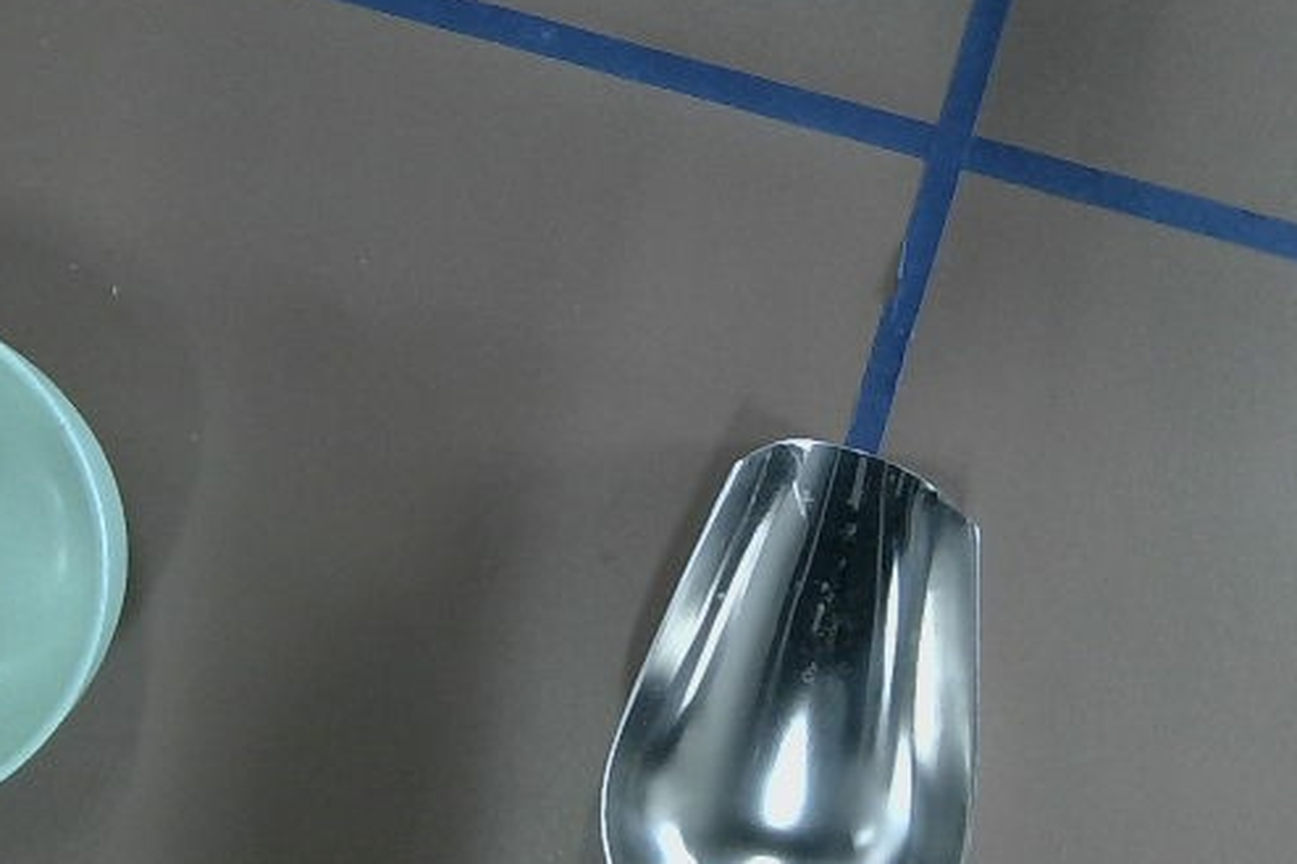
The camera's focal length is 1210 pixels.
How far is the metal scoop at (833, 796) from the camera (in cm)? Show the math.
True size ≈ 9.9 cm
Edge pixels: (606, 785), (967, 804)
Size in pixels = √((967 - 606)² + (804 - 785)²) = 361 px
Distance = focal length · true size / size in pixels = 1210 · 9.9 / 361 = 33.2 cm
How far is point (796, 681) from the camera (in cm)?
32.8
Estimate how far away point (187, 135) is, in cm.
34.8
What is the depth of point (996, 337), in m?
0.347
